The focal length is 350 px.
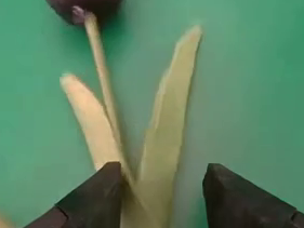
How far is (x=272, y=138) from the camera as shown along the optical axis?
5.23 inches

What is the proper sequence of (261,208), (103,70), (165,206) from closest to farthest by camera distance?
(261,208)
(165,206)
(103,70)

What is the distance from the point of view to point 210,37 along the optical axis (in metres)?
0.154

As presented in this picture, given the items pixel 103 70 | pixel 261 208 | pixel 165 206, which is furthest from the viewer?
pixel 103 70

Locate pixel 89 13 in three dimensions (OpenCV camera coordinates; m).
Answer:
(-0.025, -0.040, 0.139)

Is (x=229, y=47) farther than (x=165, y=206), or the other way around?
(x=229, y=47)

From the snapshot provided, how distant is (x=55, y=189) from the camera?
4.82 inches

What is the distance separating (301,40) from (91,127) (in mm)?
96

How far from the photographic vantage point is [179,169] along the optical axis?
127 millimetres

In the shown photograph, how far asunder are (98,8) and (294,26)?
84 mm

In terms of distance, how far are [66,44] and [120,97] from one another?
0.036 m

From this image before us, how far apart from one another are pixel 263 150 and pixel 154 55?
2.28 inches

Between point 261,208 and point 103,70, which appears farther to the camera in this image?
point 103,70

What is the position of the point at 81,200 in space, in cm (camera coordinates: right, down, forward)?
(-1.6, 1.9, 7.7)

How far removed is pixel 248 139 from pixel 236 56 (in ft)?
0.122

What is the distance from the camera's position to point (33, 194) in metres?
0.122

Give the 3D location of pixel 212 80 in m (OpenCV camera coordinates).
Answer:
(0.024, -0.013, 0.144)

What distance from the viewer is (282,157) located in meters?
0.130

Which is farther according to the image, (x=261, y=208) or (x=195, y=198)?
(x=195, y=198)

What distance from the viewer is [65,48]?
15.0cm

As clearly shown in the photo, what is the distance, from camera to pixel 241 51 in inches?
5.92

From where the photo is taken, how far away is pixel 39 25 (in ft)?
0.512

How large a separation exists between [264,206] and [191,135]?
57mm
